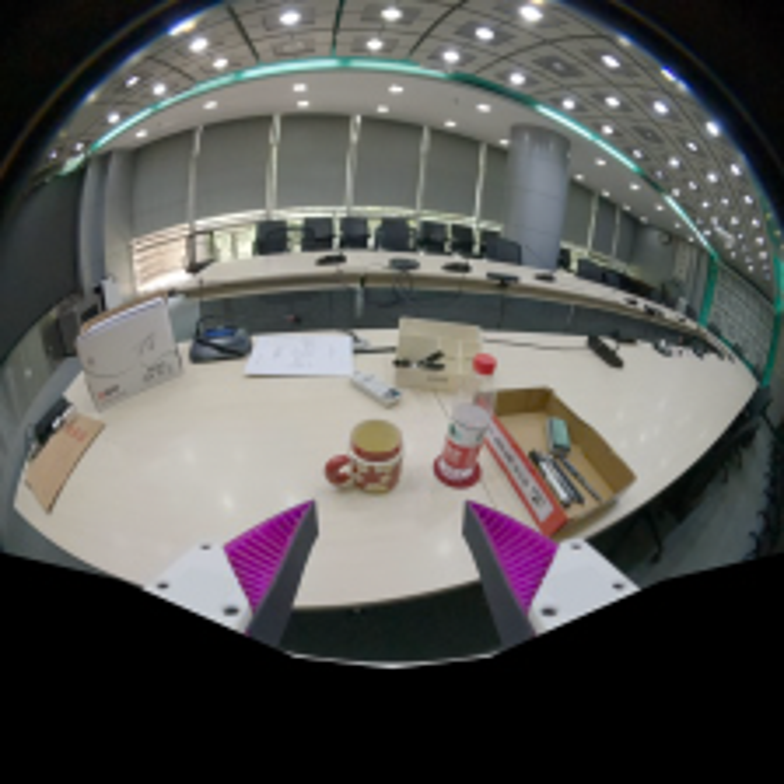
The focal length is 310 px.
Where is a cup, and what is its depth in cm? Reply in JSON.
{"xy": [372, 460], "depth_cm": 43.9}
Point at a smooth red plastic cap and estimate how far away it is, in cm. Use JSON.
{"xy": [484, 362], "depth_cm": 38.6}
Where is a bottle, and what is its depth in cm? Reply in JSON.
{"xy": [474, 404], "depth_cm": 41.6}
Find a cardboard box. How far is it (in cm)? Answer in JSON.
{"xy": [519, 428], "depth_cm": 64.7}
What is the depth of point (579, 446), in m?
0.59
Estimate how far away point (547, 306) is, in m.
2.35
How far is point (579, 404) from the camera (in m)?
0.75
